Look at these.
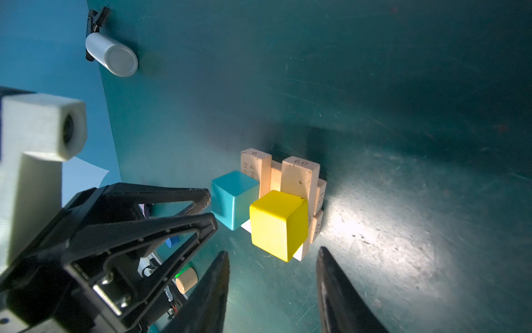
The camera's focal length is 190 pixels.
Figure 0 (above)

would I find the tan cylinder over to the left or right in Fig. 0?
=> Left
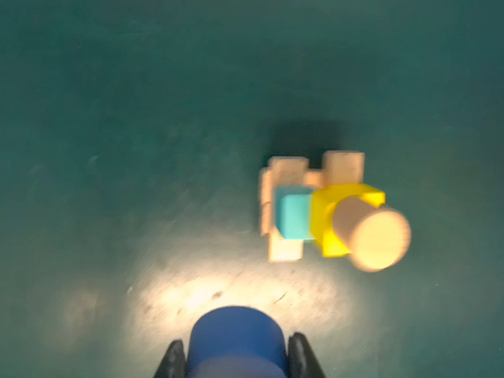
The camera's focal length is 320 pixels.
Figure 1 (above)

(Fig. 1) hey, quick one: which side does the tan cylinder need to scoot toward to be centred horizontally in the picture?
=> Left
